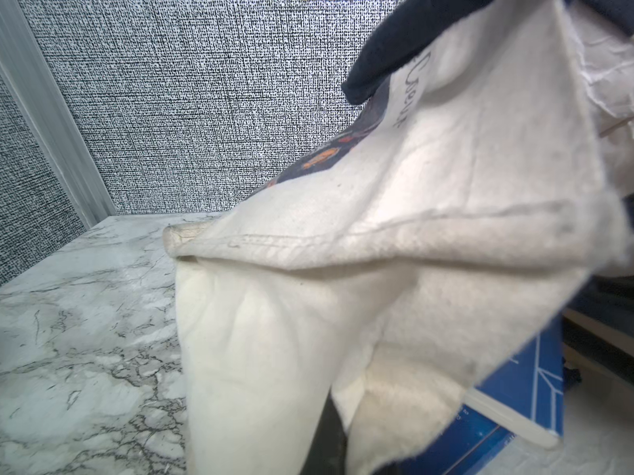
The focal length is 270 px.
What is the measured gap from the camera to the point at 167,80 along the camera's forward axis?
18.40 inches

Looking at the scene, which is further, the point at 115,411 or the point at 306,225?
the point at 115,411

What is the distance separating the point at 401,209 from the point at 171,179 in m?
0.57

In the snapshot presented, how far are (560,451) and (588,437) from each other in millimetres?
25

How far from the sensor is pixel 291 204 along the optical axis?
0.13 m

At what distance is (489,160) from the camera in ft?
0.19

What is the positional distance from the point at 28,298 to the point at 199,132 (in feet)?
1.04

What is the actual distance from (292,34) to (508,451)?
0.53m

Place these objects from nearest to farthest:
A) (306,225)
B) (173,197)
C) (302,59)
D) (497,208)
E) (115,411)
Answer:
(497,208) < (306,225) < (115,411) < (302,59) < (173,197)

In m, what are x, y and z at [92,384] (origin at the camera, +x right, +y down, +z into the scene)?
(-0.185, 0.114, 0.238)

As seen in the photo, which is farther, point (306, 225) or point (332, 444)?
point (306, 225)

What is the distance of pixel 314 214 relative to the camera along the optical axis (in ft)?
0.37

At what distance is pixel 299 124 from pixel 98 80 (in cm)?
32.6

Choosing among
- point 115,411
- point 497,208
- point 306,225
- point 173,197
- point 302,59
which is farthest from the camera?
point 173,197

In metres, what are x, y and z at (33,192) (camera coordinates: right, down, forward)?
(-0.450, -0.068, 0.473)

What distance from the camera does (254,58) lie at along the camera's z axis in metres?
0.45

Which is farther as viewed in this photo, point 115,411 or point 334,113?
point 334,113

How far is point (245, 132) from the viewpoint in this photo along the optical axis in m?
0.50

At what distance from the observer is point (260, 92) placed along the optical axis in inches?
18.44

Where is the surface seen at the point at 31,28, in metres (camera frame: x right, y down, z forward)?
(-0.418, -0.290, 0.440)

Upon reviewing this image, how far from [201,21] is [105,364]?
1.476 ft

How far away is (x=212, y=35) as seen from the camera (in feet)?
1.43

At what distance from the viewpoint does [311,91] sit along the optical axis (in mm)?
464
